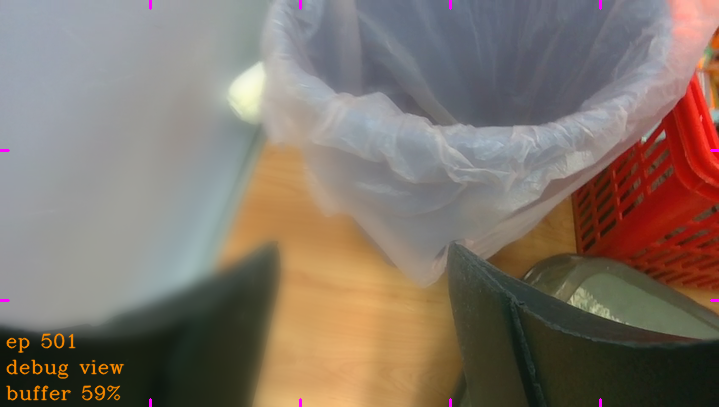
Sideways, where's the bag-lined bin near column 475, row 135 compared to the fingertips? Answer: 0.052 meters right
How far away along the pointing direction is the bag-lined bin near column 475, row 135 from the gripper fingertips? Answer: 0.053 meters
